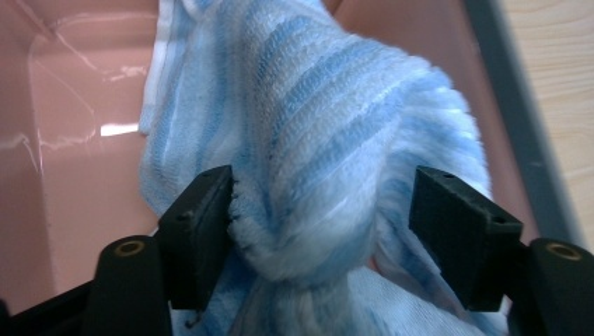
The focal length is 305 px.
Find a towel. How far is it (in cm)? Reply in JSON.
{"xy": [329, 140], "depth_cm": 7.6}
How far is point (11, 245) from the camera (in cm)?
11.8
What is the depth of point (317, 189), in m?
0.075
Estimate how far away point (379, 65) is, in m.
0.084
